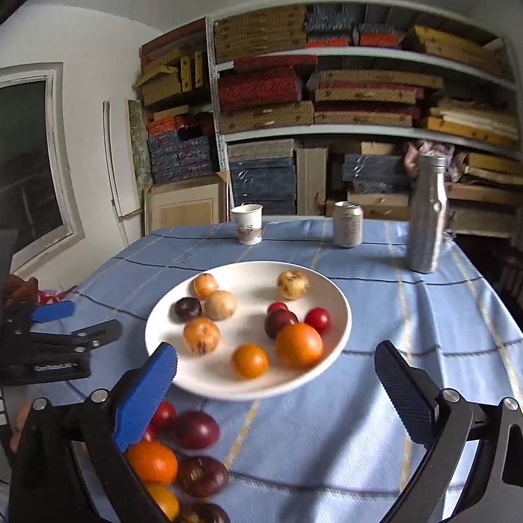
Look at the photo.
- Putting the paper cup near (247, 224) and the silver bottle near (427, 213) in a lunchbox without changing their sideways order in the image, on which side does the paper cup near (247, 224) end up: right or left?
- left
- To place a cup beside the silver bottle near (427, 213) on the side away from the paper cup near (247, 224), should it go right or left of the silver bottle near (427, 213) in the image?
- right
